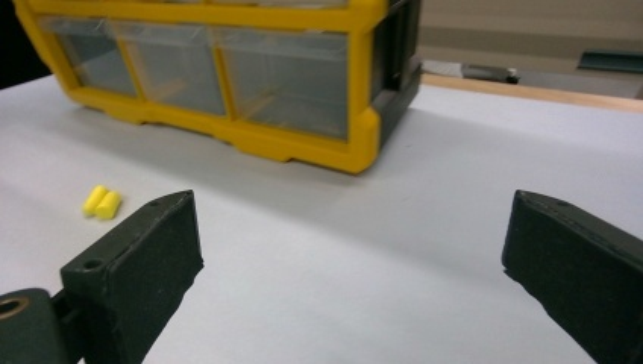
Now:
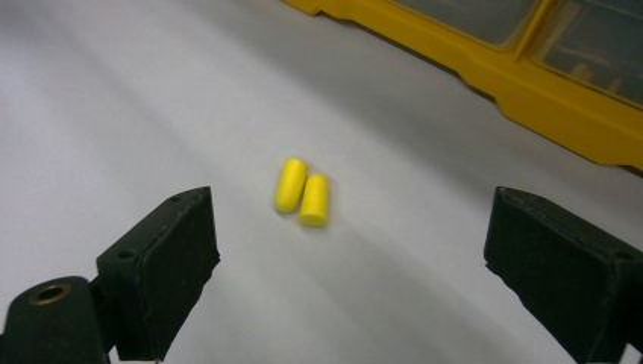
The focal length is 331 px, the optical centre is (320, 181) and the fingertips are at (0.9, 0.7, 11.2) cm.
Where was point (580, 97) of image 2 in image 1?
[265, 131]
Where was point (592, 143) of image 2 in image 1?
[276, 151]
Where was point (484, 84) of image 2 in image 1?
[223, 136]
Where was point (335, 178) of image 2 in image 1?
[129, 194]
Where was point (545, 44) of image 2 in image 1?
[248, 111]
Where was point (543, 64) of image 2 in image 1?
[247, 120]
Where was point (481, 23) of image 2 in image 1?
[210, 106]
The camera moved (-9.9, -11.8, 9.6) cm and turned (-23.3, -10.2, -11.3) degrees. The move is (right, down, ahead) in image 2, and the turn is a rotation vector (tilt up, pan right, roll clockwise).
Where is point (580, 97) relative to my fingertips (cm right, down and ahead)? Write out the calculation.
In image 1: (265, 131)
Lens distortion: small
Corrected for the turn = (265, 131) rotated by (23.3, 10.2, 11.3) degrees = (348, -29)
Shift in x = 348 - 580 = -232 px
Pixels from centre = 348 - 320 = 28 px
Depth = (focal length * move right - pixels from centre * move ahead) / shift = (331 * (-9.9) - 28 * 9.6) / (-232) = (-3276.9 - 268.8) / (-232) = -3545.7 / (-232) = 15.3 cm
Right of the camera = (x - centre x) * depth / focal length = (580 - 320) * 15.3 / 331 = 12.0 cm
Down from the camera = (y - centre y) * depth / focal length = (97 - 181) * 15.3 / 331 = -3.9 cm
Offset = (right, down, depth) - fingertips = (12.0, -3.9, 15.3) - (0.9, 0.7, 11.2) = (11.1, -4.6, 4.1) cm
Is that point where the fingertips would close? no
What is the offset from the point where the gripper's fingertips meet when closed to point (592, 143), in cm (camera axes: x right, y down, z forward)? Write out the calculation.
In image 1: (276, 151)
Lens distortion: small
Corrected for the turn = (276, 151) rotated by (23.3, 10.2, 11.3) degrees = (356, -1)
Shift in x = 356 - 592 = -236 px
Pixels from centre = 356 - 320 = 36 px
Depth = (focal length * move right - pixels from centre * move ahead) / shift = (331 * (-9.9) - 36 * 9.6) / (-236) = (-3276.9 - 345.6) / (-236) = -3622.5 / (-236) = 15.3 cm
Right of the camera = (x - centre x) * depth / focal length = (592 - 320) * 15.3 / 331 = 12.6 cm
Down from the camera = (y - centre y) * depth / focal length = (143 - 181) * 15.3 / 331 = -1.8 cm
Offset = (right, down, depth) - fingertips = (12.6, -1.8, 15.3) - (0.9, 0.7, 11.2) = (11.7, -2.5, 4.1) cm
Is that point where the fingertips would close? no
